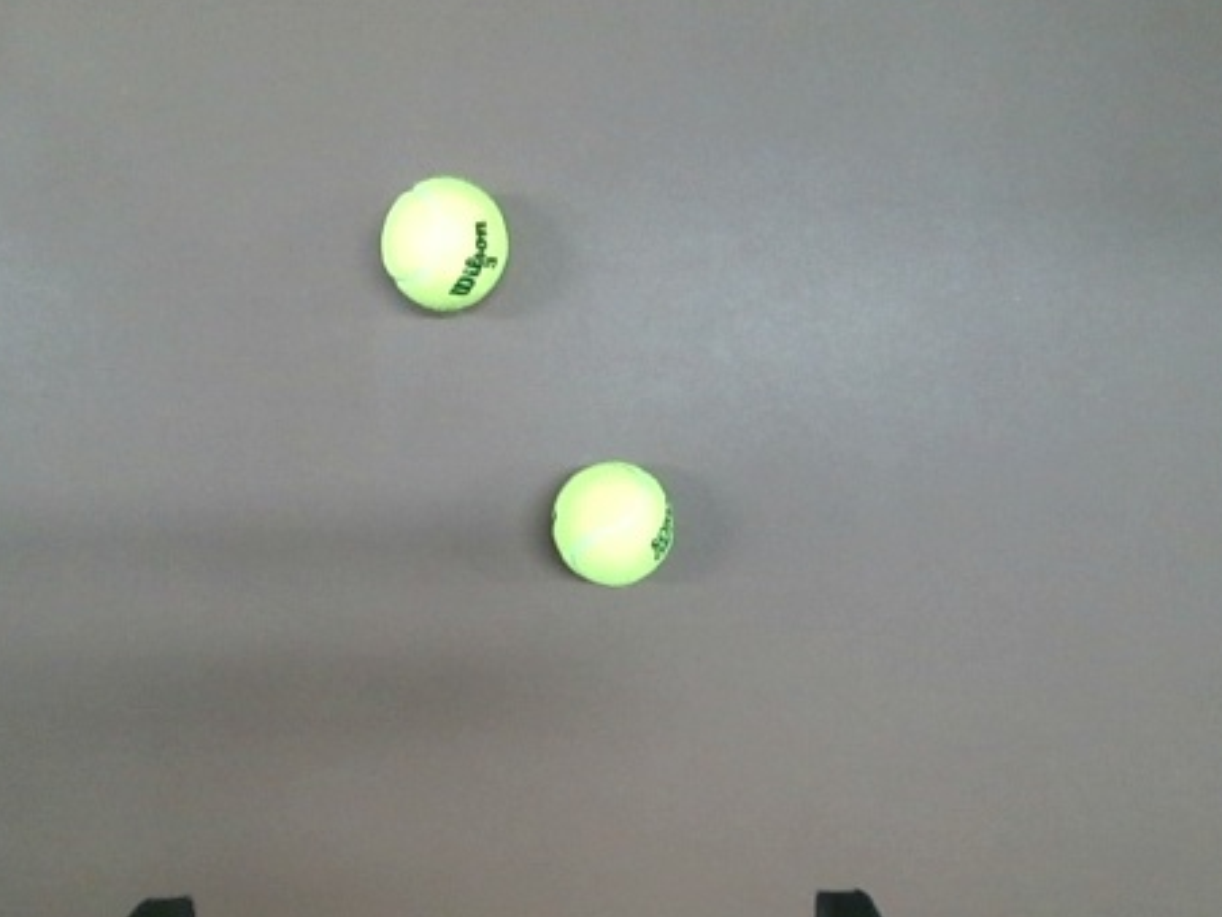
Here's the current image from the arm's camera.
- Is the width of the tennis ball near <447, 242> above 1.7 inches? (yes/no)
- Yes.
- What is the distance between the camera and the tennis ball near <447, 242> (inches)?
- About 21.2 inches.
